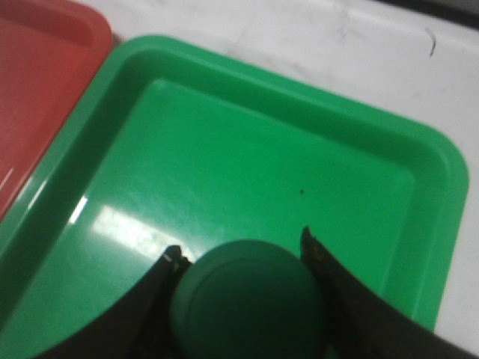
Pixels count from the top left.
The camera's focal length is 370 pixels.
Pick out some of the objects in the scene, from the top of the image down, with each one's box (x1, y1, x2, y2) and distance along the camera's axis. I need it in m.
- red plastic tray: [0, 0, 112, 219], 0.304 m
- green plastic tray: [0, 36, 467, 359], 0.278 m

